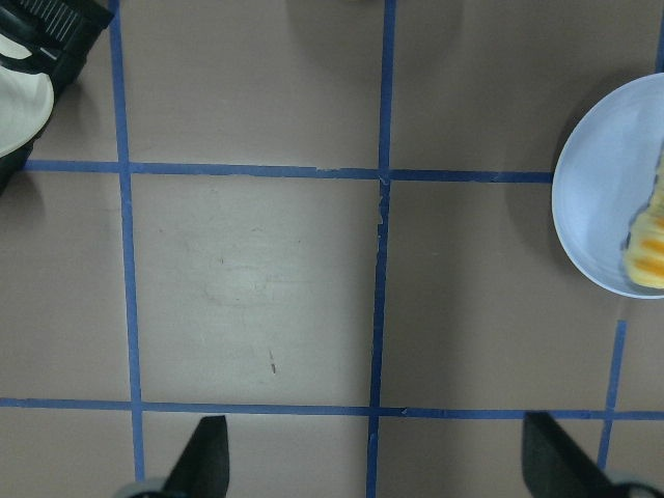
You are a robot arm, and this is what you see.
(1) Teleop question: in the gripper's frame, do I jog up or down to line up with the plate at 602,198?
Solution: The gripper should go up.
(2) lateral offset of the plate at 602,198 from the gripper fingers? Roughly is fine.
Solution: Just about 23 cm to the right.
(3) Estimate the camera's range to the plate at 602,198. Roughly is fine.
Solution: It's roughly 45 cm from the lens.
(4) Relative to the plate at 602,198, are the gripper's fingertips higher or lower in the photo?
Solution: In the photo, the gripper's fingertips appear lower than the plate at 602,198.
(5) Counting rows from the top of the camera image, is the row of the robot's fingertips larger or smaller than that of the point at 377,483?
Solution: The row number is smaller for the robot's fingertips.
